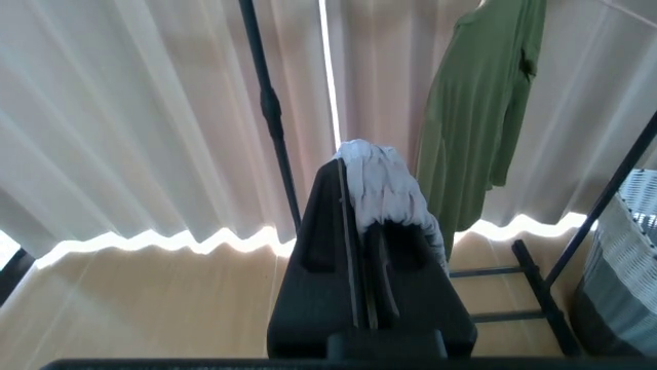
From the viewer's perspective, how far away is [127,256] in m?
1.36

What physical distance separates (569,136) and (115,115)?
1.22 meters

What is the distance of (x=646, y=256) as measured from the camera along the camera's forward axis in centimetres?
63.4

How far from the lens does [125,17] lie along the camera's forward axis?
68.9 centimetres

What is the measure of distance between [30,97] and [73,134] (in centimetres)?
12.4

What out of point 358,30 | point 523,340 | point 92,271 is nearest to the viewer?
point 358,30

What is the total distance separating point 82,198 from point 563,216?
1.66 m

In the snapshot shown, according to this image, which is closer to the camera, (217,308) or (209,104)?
(209,104)

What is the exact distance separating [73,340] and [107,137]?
0.77 meters

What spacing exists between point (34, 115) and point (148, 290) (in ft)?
2.29

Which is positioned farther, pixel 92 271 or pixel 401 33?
pixel 92 271

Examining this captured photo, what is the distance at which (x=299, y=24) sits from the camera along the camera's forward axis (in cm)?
68.6

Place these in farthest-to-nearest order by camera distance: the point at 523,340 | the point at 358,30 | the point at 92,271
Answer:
the point at 92,271 → the point at 523,340 → the point at 358,30

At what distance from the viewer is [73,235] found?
1265 mm

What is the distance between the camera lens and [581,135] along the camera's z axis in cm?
90.0

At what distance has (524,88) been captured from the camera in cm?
64.0

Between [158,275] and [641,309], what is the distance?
1436 mm

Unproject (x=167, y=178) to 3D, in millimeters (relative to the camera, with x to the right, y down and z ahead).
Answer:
(-498, -18, 1036)

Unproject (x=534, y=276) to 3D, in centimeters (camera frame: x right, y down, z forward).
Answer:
(67.3, 30.1, 106.6)

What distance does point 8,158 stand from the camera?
0.98 m

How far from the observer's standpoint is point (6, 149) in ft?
3.14

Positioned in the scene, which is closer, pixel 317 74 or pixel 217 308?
pixel 317 74

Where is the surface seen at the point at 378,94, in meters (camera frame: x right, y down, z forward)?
(0.124, -0.216, 0.796)
